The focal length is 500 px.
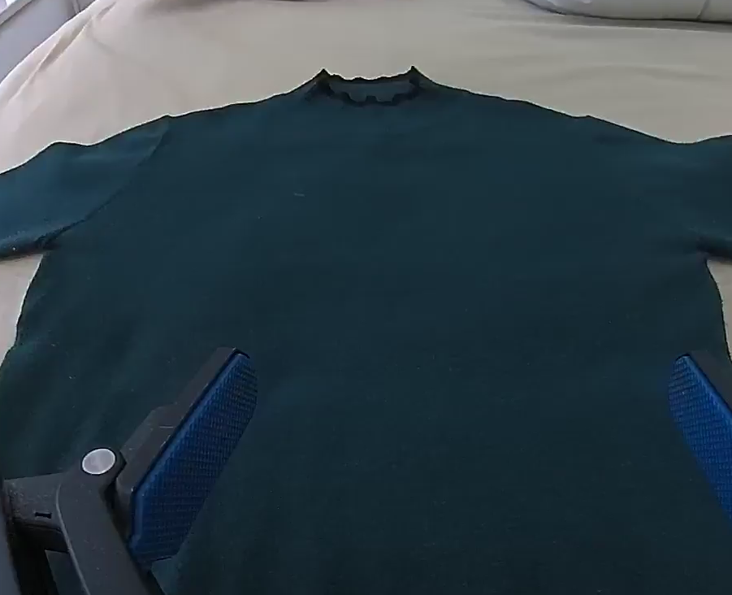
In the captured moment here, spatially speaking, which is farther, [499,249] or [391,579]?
[499,249]

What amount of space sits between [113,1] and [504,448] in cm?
133.2

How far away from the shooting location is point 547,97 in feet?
1.599

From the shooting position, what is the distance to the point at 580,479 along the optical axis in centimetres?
25.1

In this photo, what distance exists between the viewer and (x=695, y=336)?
289mm

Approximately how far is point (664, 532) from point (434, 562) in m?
0.128

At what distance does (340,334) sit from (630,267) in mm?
213

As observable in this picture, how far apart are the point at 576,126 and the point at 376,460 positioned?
36.9 centimetres

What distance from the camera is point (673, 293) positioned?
310 mm

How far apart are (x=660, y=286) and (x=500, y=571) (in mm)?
226

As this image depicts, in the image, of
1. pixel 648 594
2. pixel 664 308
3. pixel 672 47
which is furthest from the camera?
pixel 672 47

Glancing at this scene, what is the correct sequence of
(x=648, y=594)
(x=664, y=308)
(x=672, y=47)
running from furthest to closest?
(x=672, y=47) → (x=664, y=308) → (x=648, y=594)

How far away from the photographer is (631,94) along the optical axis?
0.478m

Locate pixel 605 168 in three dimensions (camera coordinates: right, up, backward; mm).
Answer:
(212, 112, -399)

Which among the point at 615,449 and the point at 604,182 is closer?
the point at 615,449

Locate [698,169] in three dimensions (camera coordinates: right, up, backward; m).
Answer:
(0.310, 0.113, -0.385)

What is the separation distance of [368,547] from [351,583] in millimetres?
23

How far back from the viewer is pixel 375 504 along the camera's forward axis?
263 millimetres

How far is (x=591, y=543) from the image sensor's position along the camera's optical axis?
0.756ft

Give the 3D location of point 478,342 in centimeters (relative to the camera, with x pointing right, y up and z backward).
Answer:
(7.1, -3.0, -31.4)

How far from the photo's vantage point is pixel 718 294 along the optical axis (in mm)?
302

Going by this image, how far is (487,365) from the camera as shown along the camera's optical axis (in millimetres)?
303
